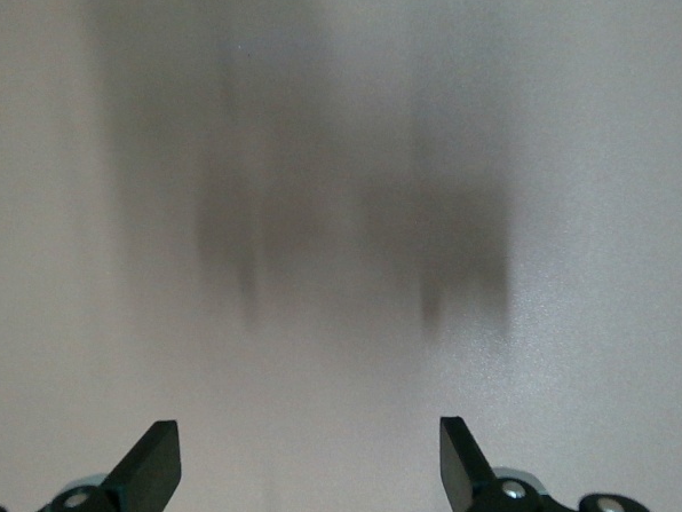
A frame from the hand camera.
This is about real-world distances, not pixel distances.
* **Euclidean distance the spot at (x=632, y=348) to the spot at (x=561, y=191):** 3.0 inches
* **the spot at (x=561, y=191) distance from lens:** 7.6 inches
* **deeper of the spot at (x=576, y=459) and the spot at (x=4, y=304):** The spot at (x=4, y=304)
* **measured distance the spot at (x=576, y=459) to the spot at (x=10, y=247):** 13.2 inches
* **more remote of the spot at (x=10, y=247) and the spot at (x=632, y=348):** The spot at (x=10, y=247)
* **distance the spot at (x=4, y=304) to the spot at (x=280, y=399):** 7.4 inches
* **distance camera to the spot at (x=280, y=399):** 9.3 inches
